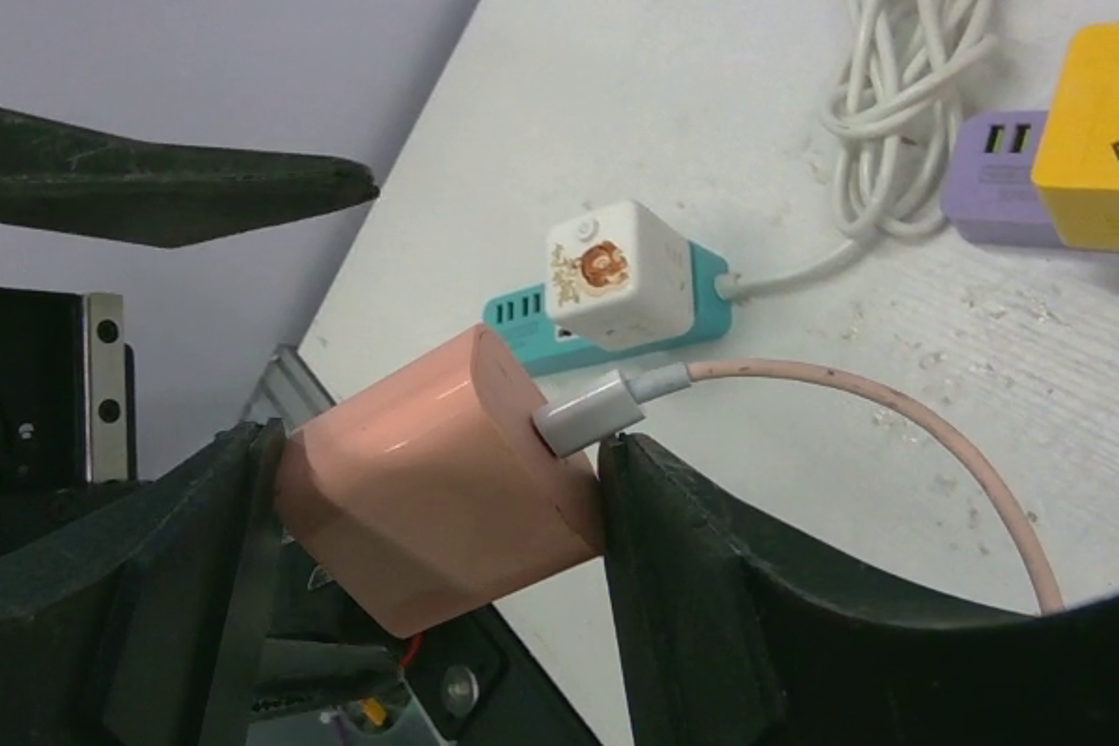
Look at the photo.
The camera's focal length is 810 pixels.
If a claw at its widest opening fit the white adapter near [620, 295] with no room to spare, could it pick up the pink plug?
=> Yes.
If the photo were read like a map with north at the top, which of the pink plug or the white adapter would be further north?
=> The white adapter.
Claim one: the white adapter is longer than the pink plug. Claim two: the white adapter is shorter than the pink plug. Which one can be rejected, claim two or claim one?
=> Claim two.
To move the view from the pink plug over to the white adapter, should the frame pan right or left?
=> Right.
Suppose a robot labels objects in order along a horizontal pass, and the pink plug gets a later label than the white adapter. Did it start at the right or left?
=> Right.
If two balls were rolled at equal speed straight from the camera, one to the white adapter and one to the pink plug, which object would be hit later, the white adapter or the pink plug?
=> The white adapter.
